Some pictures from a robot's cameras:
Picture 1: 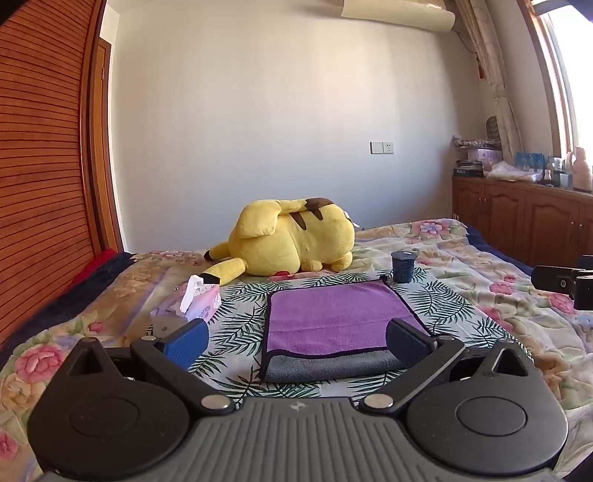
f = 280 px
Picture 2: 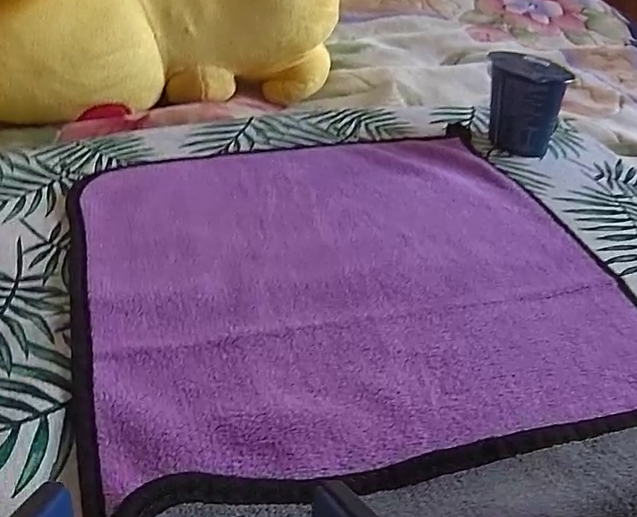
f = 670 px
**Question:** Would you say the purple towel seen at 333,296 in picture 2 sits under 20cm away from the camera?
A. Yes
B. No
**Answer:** B

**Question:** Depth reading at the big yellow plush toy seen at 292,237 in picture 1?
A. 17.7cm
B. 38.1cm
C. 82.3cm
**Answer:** C

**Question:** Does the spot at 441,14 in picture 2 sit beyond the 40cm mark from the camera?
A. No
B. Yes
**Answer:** B

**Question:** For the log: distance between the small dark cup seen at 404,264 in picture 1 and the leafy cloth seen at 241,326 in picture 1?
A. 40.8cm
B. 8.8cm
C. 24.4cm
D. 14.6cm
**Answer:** A

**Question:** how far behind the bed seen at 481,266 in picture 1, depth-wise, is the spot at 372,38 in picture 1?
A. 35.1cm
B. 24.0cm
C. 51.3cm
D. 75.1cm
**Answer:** D

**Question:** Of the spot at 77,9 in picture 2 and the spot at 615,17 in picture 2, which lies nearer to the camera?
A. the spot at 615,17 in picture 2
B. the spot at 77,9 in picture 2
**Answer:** B

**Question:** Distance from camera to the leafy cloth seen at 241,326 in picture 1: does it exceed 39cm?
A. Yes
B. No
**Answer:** A

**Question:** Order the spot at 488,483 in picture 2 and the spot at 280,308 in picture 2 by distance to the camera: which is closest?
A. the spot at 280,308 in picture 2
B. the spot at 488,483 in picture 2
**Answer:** B

